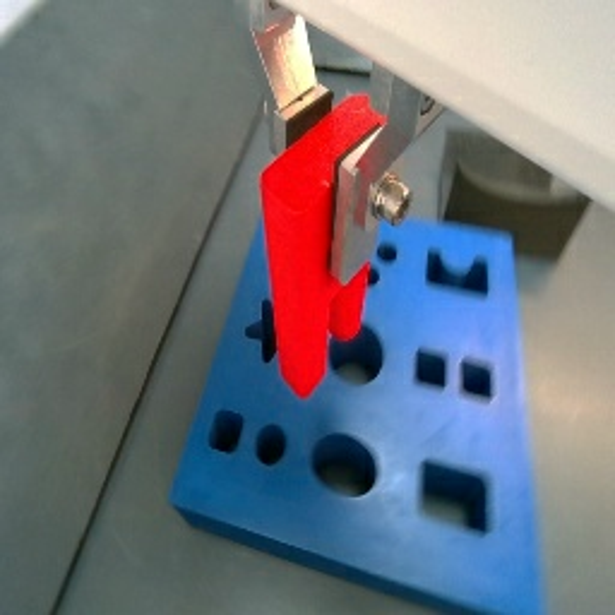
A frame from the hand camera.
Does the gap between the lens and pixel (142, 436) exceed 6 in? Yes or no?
Yes.
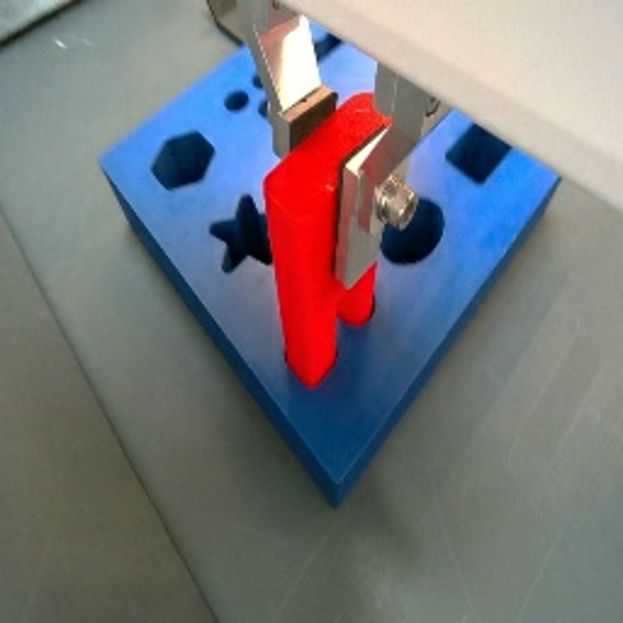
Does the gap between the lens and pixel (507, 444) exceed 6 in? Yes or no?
Yes.
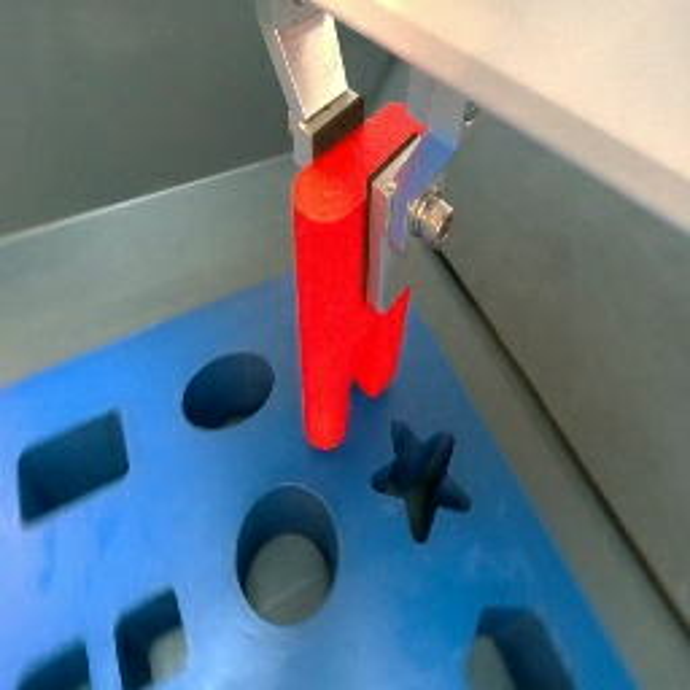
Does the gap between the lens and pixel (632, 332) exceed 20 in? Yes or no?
No.
